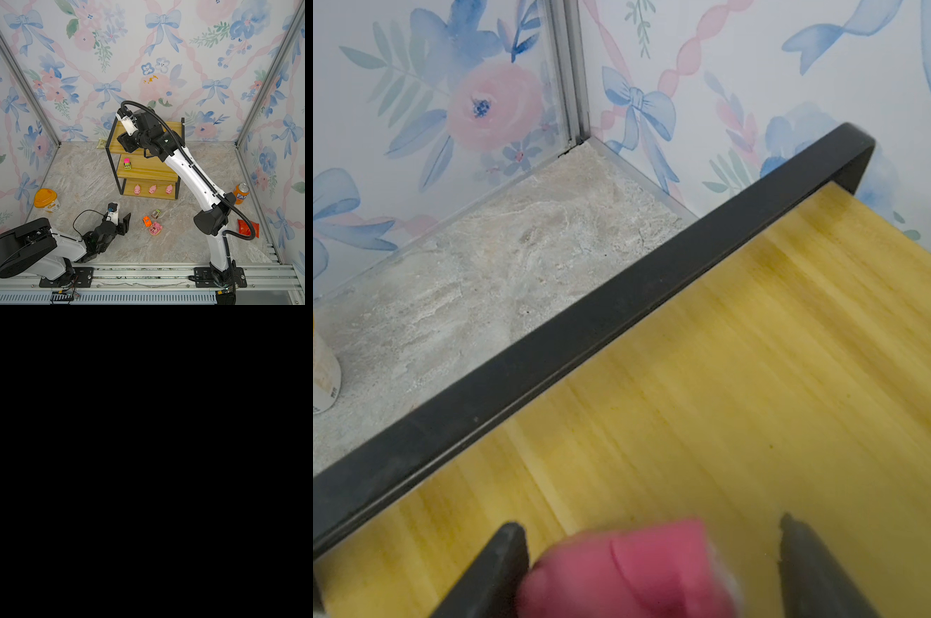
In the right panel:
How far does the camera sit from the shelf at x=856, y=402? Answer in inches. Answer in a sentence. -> Judging by eye, the shelf at x=856, y=402 is 5.3in from the camera.
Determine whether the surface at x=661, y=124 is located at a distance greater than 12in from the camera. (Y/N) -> Y
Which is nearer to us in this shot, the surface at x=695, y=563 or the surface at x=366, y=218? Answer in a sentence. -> Of the surface at x=695, y=563 and the surface at x=366, y=218, the lower depth value goes to the surface at x=695, y=563.
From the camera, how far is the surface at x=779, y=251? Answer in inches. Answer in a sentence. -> The camera sees the surface at x=779, y=251 at a depth of 6.4in.
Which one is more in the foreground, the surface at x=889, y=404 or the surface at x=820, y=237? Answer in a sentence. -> Looking at the surface at x=889, y=404 and the surface at x=820, y=237, the camera sits closer to the surface at x=889, y=404.
